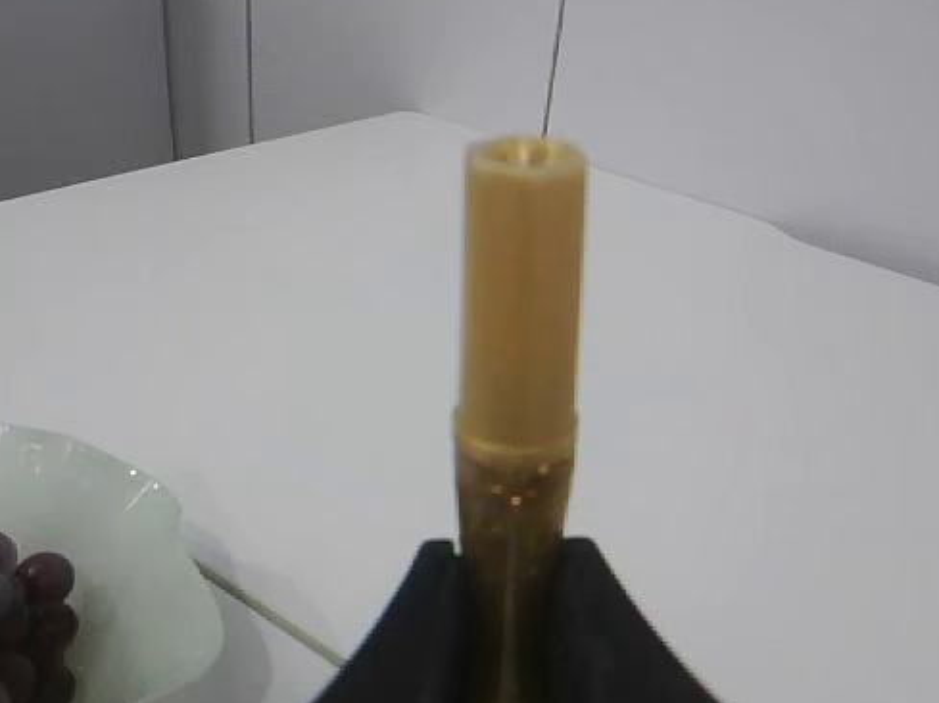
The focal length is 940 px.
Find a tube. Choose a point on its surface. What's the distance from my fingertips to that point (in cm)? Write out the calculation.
Where the fingertips would meet: at (501, 566), depth ≈ 12.1 cm
Tube: at (517, 329), depth ≈ 9.5 cm
Forward = object depth - fingertip depth = 9.5 - 12.1 = -2.6 cm
Right of the fingertips ≈ 0.2 cm
Down from the fingertips ≈ -2.9 cm
Total distance = √(forward² + right² + down²) = √((-2.6)² + 0.2² + (-2.9)²) = 3.9 cm
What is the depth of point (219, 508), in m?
0.411
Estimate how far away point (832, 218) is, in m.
0.781
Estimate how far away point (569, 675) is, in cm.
9.3
